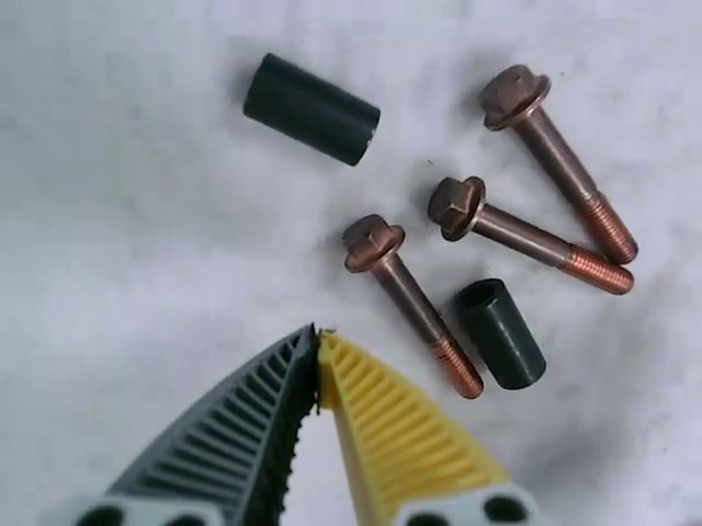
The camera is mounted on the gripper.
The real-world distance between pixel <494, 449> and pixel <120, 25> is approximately 0.170 m.
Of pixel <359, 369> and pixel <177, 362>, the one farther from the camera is pixel <177, 362>.
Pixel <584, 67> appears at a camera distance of 0.131 m.
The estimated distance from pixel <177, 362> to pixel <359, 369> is 0.067 m.
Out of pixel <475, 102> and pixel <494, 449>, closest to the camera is pixel <475, 102>.
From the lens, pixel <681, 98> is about 0.134 m away.
